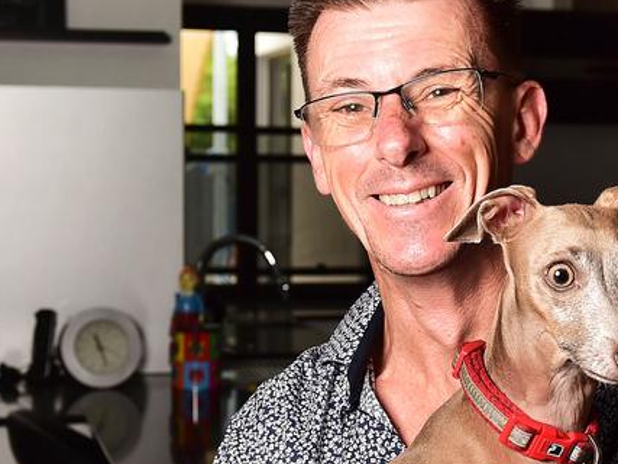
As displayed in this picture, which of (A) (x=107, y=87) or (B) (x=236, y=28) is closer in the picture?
(A) (x=107, y=87)

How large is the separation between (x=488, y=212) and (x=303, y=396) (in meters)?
0.47

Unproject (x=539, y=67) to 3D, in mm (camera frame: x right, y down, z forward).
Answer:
(950, -678, 5340)

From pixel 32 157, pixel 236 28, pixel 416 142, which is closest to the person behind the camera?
pixel 416 142

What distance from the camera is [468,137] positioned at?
49.2 inches

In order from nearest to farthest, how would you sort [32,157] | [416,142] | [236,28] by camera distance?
[416,142] → [32,157] → [236,28]

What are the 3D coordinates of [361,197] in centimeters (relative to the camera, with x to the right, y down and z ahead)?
(5, -3, 130)

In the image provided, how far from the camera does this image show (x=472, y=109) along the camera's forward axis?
49.7 inches

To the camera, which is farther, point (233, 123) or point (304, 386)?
point (233, 123)

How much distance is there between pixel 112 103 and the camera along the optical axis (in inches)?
159

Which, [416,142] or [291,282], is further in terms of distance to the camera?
[291,282]

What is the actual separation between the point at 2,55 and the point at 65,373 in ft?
3.45

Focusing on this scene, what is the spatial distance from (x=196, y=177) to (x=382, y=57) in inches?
175

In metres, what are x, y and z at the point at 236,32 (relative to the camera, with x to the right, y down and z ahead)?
(-0.31, -0.85, 5.56)

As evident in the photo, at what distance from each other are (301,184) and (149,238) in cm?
173

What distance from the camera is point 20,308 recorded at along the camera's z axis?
4.02 m

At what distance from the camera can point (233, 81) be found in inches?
222

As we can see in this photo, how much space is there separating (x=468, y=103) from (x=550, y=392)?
1.13 feet

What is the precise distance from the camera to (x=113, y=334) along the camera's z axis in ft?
13.1

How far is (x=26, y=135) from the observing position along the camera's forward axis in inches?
157

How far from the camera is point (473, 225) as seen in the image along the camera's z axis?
3.51 ft

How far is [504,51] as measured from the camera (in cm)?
135

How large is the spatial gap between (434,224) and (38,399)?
8.68ft
